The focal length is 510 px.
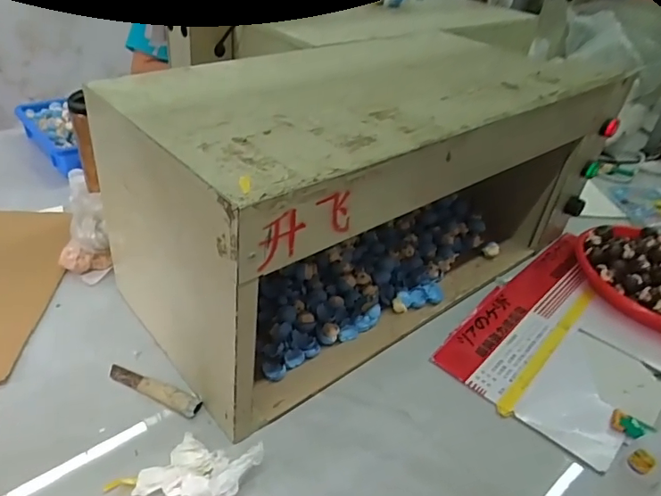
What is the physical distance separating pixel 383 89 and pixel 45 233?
524 millimetres

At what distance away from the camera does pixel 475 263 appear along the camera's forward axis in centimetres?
77.9

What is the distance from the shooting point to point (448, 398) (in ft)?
1.877

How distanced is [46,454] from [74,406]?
0.057 metres

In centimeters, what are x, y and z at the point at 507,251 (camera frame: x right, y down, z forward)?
(27.2, 0.5, 81.0)

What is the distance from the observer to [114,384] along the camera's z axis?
542mm

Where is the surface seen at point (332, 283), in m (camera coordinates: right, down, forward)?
(0.001, 0.047, 0.673)

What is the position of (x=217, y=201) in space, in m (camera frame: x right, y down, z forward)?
(-0.083, -0.034, 0.363)

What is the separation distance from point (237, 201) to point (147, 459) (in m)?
0.291

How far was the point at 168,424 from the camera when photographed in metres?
0.511

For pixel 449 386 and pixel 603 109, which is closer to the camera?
pixel 449 386

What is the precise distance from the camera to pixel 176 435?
1.648 ft

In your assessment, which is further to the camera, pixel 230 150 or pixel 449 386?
pixel 449 386

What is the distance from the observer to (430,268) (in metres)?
0.726

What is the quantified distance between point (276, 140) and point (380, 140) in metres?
0.093

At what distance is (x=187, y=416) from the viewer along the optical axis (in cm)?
51.9

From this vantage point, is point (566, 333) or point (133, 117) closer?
point (133, 117)

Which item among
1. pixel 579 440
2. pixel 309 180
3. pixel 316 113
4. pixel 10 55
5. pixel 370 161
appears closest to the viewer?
pixel 309 180

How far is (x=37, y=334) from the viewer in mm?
580

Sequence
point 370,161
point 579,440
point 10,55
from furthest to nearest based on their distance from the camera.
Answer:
point 10,55 → point 579,440 → point 370,161

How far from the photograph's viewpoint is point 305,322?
0.617 meters

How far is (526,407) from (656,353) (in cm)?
20.3

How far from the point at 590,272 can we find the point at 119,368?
2.108 feet
